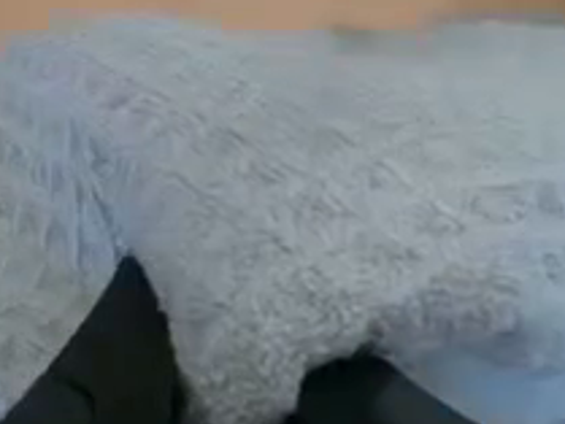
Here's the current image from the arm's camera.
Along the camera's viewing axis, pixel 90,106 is 10 centimeters out.
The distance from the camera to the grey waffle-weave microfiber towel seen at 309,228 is 9 centimeters.
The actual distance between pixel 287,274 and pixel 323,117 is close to 2 centimeters.
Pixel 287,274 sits 9 centimeters from the camera.
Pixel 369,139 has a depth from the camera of 10 centimeters.
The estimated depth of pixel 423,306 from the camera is 9 centimeters.
